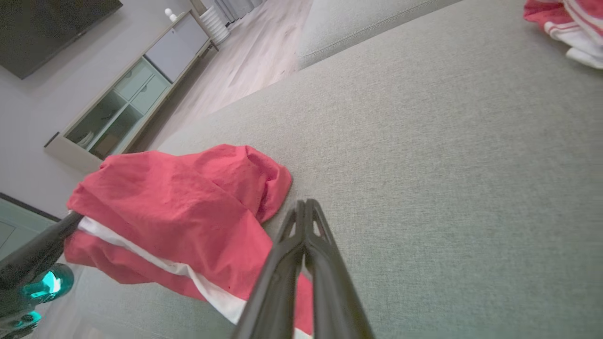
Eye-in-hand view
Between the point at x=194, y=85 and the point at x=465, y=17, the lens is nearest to the point at x=465, y=17.
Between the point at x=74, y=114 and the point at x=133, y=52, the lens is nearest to the point at x=74, y=114.
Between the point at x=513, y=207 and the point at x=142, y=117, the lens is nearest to the point at x=513, y=207.
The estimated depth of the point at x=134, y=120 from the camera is 6.5 ft.
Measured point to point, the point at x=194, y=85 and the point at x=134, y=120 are 2.4 ft apart.
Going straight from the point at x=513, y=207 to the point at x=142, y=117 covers 8.1 ft.
